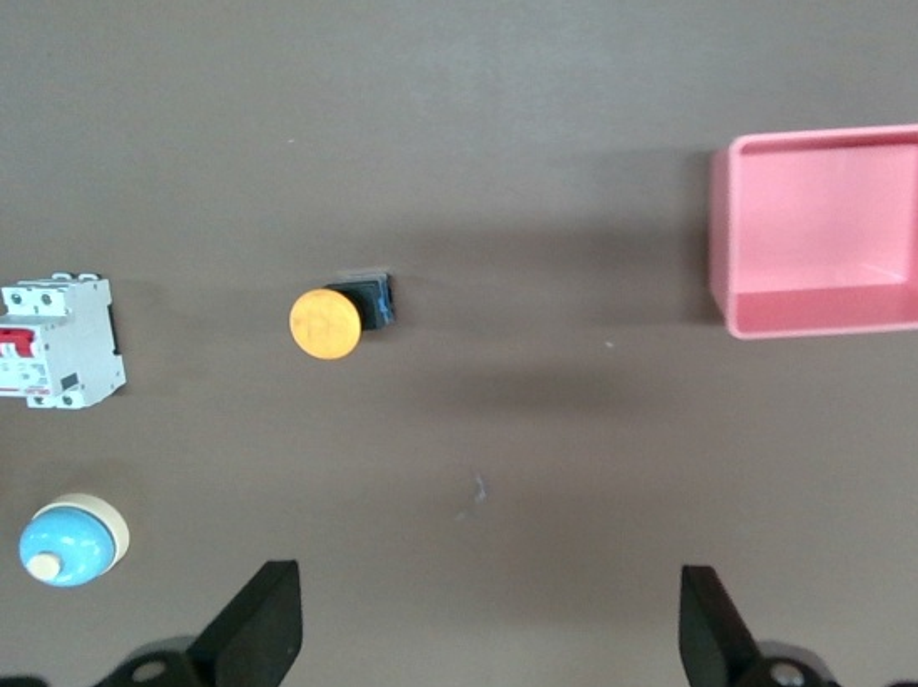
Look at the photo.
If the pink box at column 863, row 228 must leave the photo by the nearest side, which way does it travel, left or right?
Right
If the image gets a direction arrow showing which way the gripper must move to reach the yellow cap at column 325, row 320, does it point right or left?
Left
